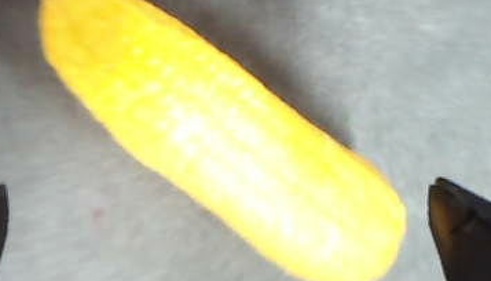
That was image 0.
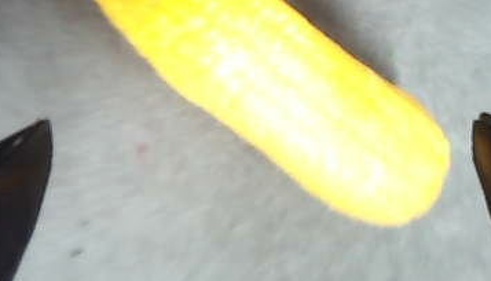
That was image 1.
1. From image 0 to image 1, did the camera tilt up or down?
down
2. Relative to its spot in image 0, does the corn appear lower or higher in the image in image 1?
higher
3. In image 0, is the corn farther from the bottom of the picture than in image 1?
no
